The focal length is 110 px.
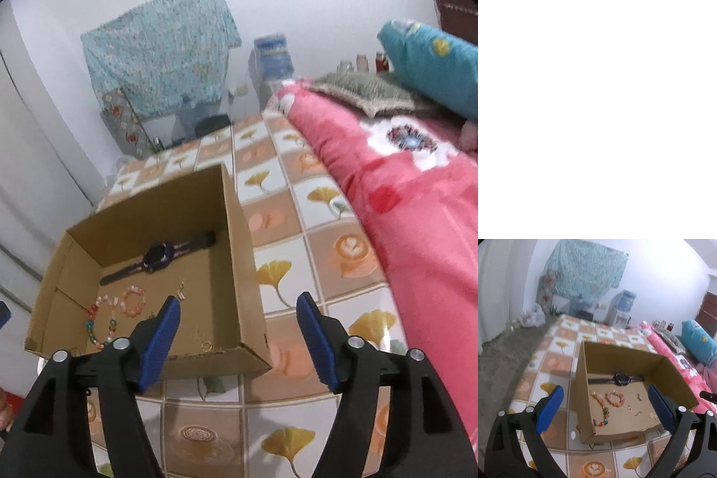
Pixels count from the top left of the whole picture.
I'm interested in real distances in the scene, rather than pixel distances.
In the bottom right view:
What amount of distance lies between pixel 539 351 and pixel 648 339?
0.650 m

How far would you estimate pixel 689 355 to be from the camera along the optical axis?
717 mm

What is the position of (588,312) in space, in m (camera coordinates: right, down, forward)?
(-0.155, -0.734, 1.713)

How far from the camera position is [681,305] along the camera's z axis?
1.839m

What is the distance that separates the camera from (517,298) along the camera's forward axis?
1079 mm

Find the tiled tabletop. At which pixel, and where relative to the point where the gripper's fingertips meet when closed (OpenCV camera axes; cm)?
(561, 349), offset (-14.0, -6.4, 26.2)

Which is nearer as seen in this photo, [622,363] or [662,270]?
[622,363]

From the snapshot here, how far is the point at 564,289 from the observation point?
1596 mm

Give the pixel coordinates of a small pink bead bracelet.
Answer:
(615,398)

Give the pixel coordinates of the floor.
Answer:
(495, 358)

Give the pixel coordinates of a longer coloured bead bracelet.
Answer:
(607,416)

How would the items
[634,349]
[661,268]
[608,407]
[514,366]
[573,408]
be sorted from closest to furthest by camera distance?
[573,408], [608,407], [634,349], [514,366], [661,268]

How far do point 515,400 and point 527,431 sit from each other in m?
0.234

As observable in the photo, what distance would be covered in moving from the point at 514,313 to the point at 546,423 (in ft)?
5.783

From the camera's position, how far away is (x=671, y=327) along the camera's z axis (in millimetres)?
1244

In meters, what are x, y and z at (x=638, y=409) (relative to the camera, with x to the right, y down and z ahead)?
(0.115, 0.148, 0.283)

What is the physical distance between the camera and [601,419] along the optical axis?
23.9 centimetres

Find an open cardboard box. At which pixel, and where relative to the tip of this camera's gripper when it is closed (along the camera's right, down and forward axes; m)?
(585, 371), offset (-0.031, -0.009, 0.061)

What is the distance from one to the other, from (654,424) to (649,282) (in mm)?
2222

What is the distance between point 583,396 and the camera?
0.190 m

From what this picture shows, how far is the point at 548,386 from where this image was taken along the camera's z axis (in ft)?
0.877

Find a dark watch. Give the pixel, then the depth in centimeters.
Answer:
(621, 380), 34.2 centimeters

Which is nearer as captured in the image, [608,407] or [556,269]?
[608,407]
